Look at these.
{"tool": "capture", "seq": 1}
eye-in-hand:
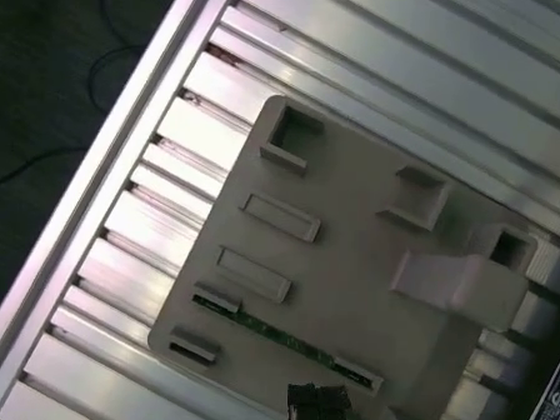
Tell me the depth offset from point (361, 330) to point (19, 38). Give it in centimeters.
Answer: Roughly 85.5 cm farther from the camera.
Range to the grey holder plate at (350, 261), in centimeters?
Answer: I'd estimate 35.8 cm.
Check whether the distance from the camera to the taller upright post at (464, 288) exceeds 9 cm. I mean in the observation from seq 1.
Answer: Yes.
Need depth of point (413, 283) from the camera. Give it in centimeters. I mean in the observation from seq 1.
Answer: Point (413, 283) sits about 31.8 cm away.
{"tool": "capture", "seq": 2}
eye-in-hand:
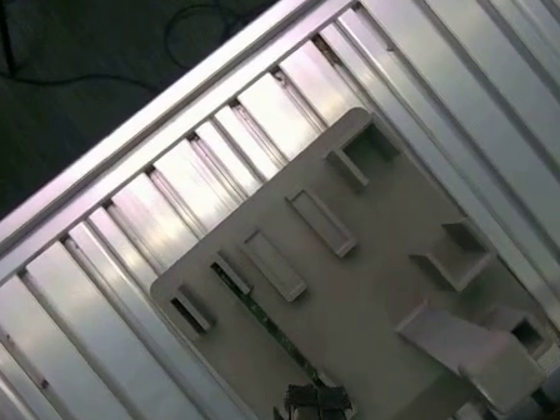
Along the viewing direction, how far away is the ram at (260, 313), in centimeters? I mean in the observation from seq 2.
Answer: That's 35.2 cm.
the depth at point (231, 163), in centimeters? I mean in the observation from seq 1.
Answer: Estimated at 36.9 cm.
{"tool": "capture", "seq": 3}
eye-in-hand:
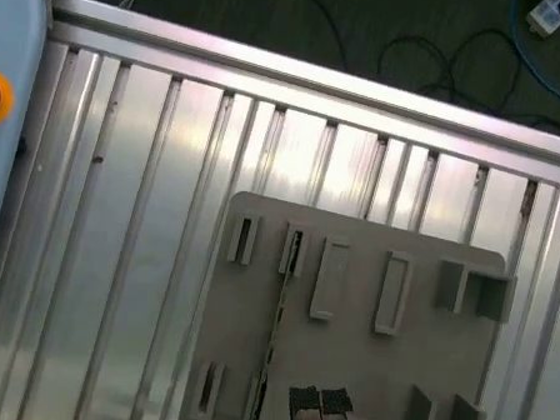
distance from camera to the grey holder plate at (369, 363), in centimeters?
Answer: 35.5 cm or so.
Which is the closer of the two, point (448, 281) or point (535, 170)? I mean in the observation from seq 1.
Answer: Point (448, 281) is the nearer one.
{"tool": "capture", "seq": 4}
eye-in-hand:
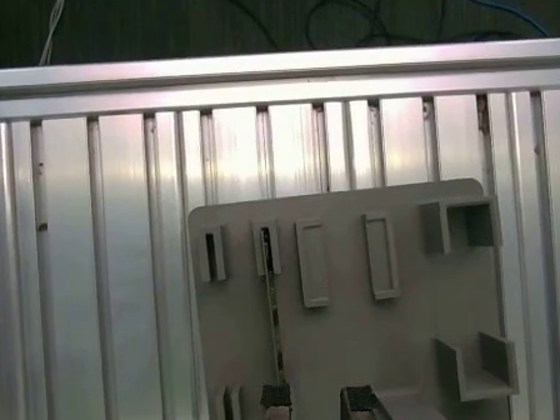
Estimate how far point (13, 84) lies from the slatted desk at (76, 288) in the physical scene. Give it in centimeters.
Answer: I'd say 14.8 cm.
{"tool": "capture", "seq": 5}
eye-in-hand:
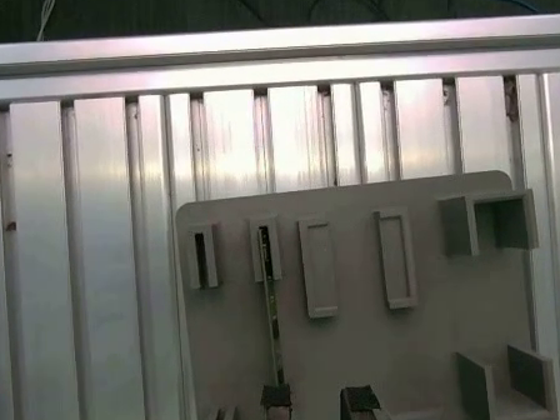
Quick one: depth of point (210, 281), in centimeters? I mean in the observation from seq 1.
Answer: Depth: 35.3 cm.
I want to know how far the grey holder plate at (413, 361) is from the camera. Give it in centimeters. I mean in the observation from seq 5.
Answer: Roughly 29.7 cm.
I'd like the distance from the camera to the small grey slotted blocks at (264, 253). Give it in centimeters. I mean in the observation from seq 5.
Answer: 27.8 cm from the camera.
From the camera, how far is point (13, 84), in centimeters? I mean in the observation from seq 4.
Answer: Estimated at 34.5 cm.
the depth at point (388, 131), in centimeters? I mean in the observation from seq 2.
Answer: I'd say 32.6 cm.
